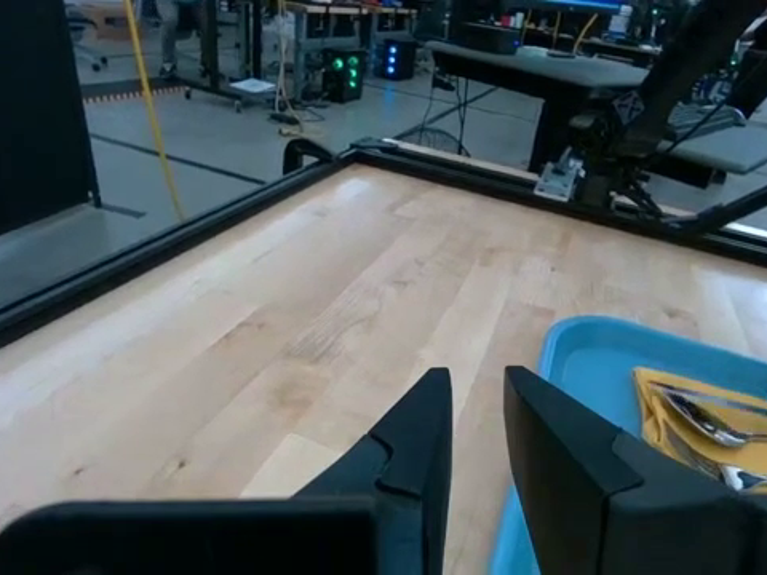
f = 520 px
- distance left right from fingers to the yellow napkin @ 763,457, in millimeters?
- Right by 226mm
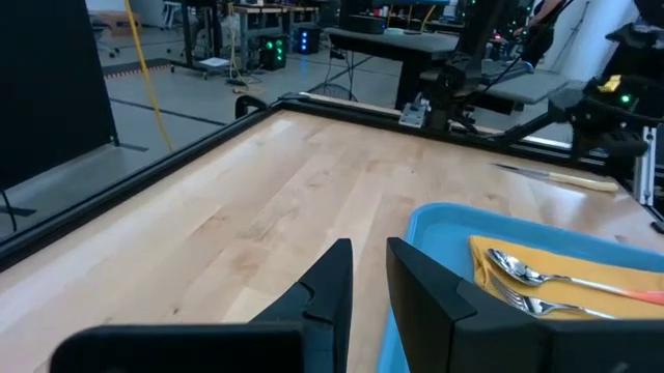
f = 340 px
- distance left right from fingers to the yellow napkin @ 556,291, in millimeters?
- Right by 225mm
